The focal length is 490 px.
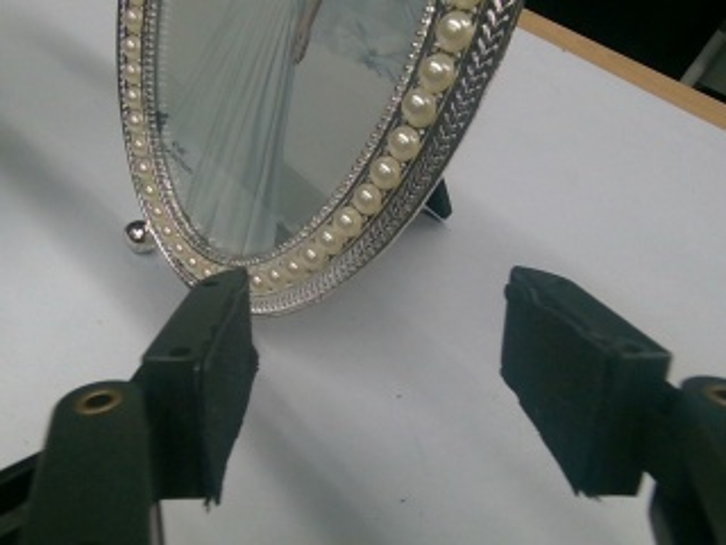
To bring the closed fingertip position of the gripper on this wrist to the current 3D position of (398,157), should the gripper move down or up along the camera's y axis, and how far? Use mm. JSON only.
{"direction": "up", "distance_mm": 33}

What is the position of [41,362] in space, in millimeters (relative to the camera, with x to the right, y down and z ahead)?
(-100, 28, 148)

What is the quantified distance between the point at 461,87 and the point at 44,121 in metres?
0.20

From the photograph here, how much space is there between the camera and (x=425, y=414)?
164 mm

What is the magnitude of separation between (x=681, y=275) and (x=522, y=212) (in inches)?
3.02

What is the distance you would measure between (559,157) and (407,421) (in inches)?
7.31

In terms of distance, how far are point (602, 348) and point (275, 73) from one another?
110 mm

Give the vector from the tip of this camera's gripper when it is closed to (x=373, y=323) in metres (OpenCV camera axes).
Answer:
(0.001, 0.012, 0.070)

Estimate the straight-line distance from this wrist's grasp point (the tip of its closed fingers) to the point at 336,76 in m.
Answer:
0.06

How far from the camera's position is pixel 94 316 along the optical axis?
0.528 feet

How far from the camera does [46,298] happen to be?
0.16 meters

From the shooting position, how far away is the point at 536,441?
6.54 inches

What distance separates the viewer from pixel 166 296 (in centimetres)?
17.2

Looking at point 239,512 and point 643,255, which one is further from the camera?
point 643,255

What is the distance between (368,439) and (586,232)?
153 mm

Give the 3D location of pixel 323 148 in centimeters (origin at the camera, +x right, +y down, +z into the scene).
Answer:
(-1.1, -3.3, 13.2)

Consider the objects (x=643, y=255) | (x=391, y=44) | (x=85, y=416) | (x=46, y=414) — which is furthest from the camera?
(x=643, y=255)

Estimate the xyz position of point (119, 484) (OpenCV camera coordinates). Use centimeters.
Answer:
(-2.6, 2.2, 5.0)

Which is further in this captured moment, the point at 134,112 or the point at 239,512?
the point at 134,112

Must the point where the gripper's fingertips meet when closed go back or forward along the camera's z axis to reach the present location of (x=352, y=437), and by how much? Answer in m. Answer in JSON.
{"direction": "forward", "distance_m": 0.041}

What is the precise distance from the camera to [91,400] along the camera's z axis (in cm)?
6.3

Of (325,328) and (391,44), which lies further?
(325,328)

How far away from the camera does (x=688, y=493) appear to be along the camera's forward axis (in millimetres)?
64

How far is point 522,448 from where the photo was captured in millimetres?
163

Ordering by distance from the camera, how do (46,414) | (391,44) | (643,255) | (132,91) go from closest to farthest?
(391,44) < (46,414) < (132,91) < (643,255)

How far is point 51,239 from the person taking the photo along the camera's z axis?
17.7 cm

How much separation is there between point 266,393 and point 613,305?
15.0 centimetres
